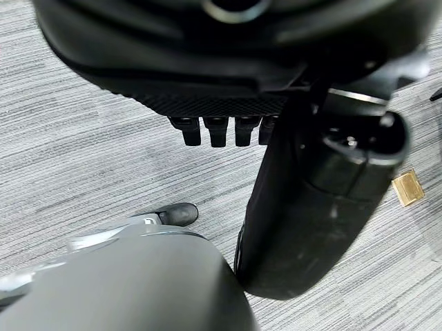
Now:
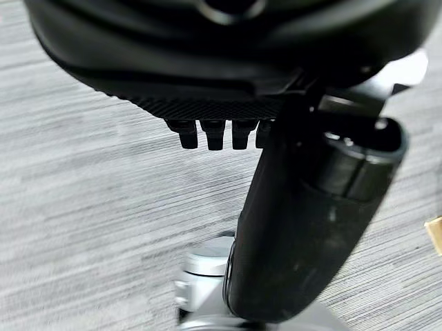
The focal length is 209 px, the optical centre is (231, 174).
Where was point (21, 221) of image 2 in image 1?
[10, 214]
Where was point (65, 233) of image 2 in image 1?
[62, 222]
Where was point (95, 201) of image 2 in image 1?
[88, 186]
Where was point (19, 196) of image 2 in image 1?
[2, 189]
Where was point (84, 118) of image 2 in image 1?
[58, 99]
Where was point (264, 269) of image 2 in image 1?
on the gripper
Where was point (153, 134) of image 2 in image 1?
[139, 113]
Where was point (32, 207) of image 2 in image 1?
[19, 200]
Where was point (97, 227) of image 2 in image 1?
[95, 212]
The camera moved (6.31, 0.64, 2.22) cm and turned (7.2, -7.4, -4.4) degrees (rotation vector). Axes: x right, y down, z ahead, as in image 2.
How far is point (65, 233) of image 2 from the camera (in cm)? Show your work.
Same point in image 1: (62, 222)
Lens distortion: small
Without the rotation = (62, 222) rotated by (-7.2, 7.4, 4.4) degrees = (94, 233)
Shift in x = 94 - 65 = 29 px
Pixels from centre = 94 - 231 = -137 px
Depth = (focal length · move right - pixels from centre · move ahead) / shift = (209 · 6.31 - (-137) · 2.22) / 29 = (1318.79 - (-304.14)) / 29 = 1622.93 / 29 = 56.0 cm
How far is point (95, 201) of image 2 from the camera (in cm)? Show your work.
Same point in image 1: (88, 186)
Lens distortion: small
Without the rotation = (88, 186) rotated by (-7.2, 7.4, 4.4) degrees = (122, 201)
Shift in x = 122 - 95 = 27 px
Pixels from centre = 122 - 231 = -109 px
Depth = (focal length · move right - pixels from centre · move ahead) / shift = (209 · 6.31 - (-109) · 2.22) / 27 = (1318.79 - (-241.98)) / 27 = 1560.77 / 27 = 57.8 cm
